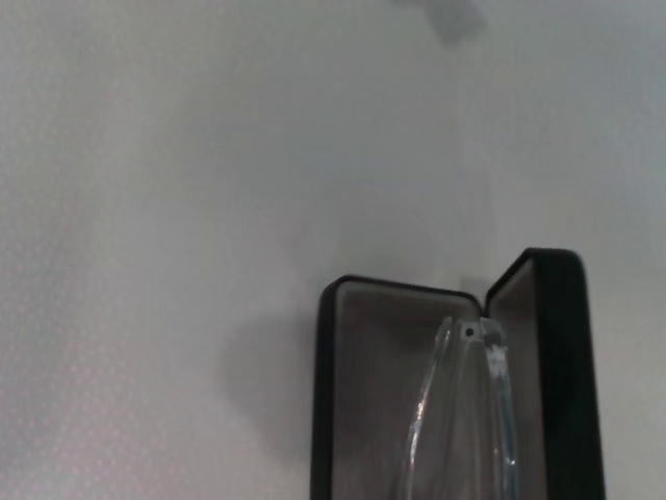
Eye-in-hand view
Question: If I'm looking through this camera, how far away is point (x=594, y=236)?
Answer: Around 29.1 centimetres

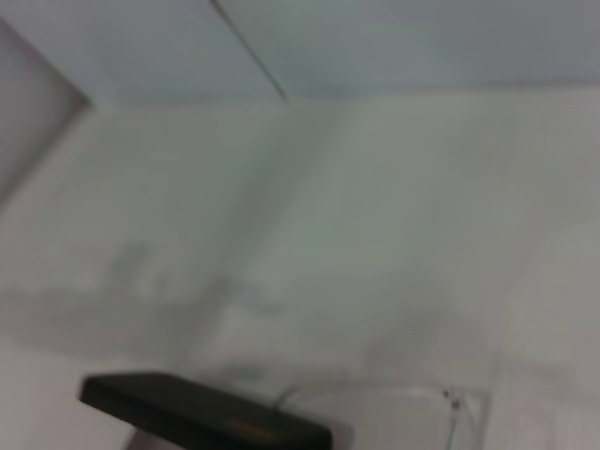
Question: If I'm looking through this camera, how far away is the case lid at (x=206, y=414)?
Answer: Around 32.2 centimetres

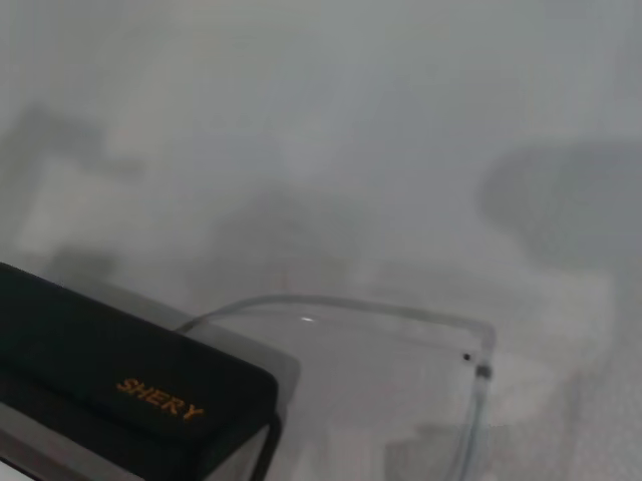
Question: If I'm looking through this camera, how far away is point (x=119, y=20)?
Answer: Around 33.6 centimetres

